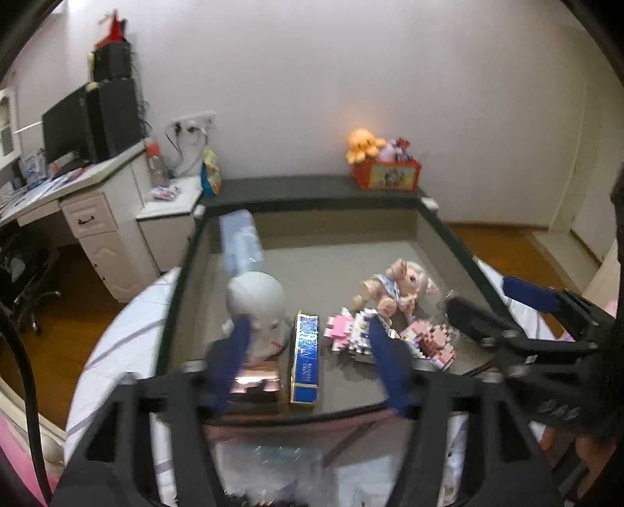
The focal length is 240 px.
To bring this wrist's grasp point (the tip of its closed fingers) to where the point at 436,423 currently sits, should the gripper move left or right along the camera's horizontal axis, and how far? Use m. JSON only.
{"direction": "right", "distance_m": 0.037}

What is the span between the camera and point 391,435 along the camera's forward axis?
0.426 feet

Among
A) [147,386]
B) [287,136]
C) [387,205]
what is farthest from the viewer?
[287,136]

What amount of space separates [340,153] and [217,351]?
1262 millimetres

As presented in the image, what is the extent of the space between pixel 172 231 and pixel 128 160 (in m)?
0.399

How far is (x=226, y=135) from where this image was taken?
104.5cm

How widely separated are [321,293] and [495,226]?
219.6cm

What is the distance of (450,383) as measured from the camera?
2.78 inches

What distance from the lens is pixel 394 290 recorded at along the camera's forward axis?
7.54 inches

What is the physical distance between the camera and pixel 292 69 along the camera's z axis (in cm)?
86.8

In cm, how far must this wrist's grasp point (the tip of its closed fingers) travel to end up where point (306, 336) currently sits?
5.1

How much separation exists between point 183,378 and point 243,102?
3.947ft

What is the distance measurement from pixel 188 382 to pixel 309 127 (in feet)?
4.007

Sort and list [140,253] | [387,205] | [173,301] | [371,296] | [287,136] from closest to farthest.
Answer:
[173,301] → [371,296] → [387,205] → [140,253] → [287,136]

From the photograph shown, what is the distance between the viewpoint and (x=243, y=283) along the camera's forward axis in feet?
0.500

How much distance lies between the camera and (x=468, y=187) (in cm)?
137.0

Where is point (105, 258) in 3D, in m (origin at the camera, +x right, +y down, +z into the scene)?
(-0.899, 0.006, 0.798)

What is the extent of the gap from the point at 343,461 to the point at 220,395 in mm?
114

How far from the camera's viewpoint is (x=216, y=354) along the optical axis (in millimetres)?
85

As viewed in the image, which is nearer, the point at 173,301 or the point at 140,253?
the point at 173,301

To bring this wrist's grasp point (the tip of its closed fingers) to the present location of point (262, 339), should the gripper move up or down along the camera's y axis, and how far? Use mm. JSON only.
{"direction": "down", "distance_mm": 21}

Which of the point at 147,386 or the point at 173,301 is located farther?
the point at 173,301

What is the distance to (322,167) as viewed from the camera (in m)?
1.224

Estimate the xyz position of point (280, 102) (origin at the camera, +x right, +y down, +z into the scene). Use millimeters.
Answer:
(-127, -738, 973)

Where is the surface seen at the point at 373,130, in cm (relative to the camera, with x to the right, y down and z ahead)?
(35.1, -66.9, 110.7)

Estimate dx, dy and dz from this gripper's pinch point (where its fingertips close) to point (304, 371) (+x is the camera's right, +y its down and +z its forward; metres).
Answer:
(-0.001, 0.044, 0.023)

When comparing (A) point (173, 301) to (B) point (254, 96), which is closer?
(A) point (173, 301)
